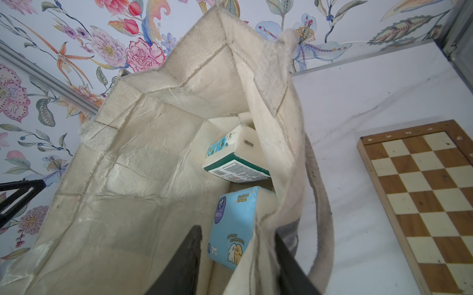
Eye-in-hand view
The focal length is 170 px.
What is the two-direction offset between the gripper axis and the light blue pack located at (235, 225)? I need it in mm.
4 mm right / 113 mm down
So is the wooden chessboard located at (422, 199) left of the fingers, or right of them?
Right
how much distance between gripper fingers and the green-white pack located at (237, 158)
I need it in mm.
139 mm
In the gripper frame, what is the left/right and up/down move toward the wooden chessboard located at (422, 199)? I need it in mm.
260 mm right / 80 mm down
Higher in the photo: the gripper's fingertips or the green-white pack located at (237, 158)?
The green-white pack located at (237, 158)
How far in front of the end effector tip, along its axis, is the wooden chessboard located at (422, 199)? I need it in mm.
108 mm
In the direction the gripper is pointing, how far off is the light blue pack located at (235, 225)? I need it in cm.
9.5 cm
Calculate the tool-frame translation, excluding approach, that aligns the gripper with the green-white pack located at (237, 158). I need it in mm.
8 mm right / 35 mm down
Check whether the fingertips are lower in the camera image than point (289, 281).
No
